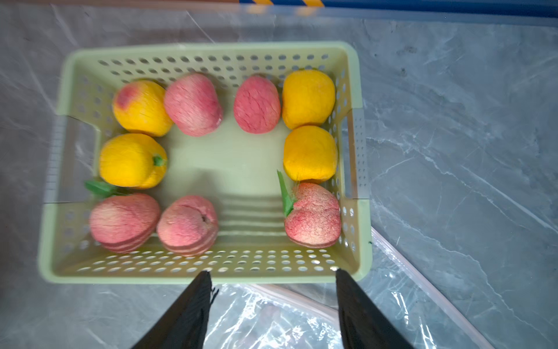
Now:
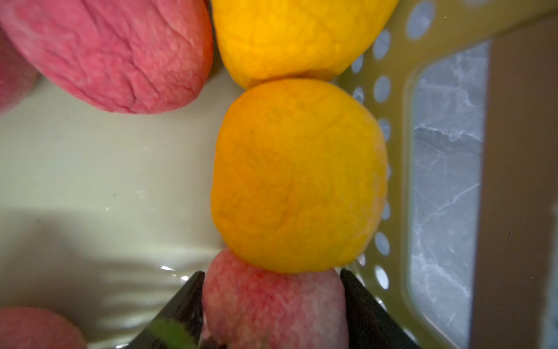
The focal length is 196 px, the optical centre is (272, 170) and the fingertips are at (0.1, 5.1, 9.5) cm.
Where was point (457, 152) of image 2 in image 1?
[383, 148]
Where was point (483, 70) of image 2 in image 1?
[389, 112]
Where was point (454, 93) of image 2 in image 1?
[377, 123]
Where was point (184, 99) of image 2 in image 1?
[271, 128]
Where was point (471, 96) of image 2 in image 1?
[385, 124]
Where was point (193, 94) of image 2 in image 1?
[272, 128]
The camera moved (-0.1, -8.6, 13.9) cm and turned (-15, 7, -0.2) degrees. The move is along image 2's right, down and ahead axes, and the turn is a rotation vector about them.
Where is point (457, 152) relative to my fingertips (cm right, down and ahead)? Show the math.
Match in image 1: (383, 148)
Lens distortion: small
With the camera's turn undone = (383, 148) rotated by (15, -7, 0.2) degrees = (359, 97)
Shift in x = 359 - 457 = -98 px
Pixels from centre = 359 - 272 = 87 px
Depth = (focal length * move right - pixels from centre * move ahead) / shift = (196 * (-0.1) - 87 * 13.9) / (-98) = (-19.6 - 1209.3) / (-98) = -1228.9 / (-98) = 12.5 cm
Right of the camera = (x - centre x) * depth / focal length = (457 - 272) * 12.5 / 196 = 11.8 cm
Down from the camera = (y - centre y) * depth / focal length = (152 - 170) * 12.5 / 196 = -1.1 cm
From the fingertips = (right, down, depth) - fingertips = (11.8, -1.1, 12.5) - (0.1, 5.1, 9.5) = (11.7, -6.2, 3.0) cm
Between the fingers? no
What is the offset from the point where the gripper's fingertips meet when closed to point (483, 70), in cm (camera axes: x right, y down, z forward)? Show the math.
Match in image 1: (389, 112)
Lens distortion: small
With the camera's turn undone = (389, 112) rotated by (15, -7, 0.2) degrees = (370, 57)
Shift in x = 370 - 483 = -113 px
Pixels from centre = 370 - 272 = 98 px
Depth = (focal length * move right - pixels from centre * move ahead) / shift = (196 * (-0.1) - 98 * 13.9) / (-113) = (-19.6 - 1362.2) / (-113) = -1381.8 / (-113) = 12.2 cm
Right of the camera ≈ 13.2 cm
Down from the camera ≈ -5.8 cm
From the fingertips = (right, down, depth) - fingertips = (13.2, -5.8, 12.2) - (0.1, 5.1, 9.5) = (13.1, -10.9, 2.7) cm
Between the fingers? no
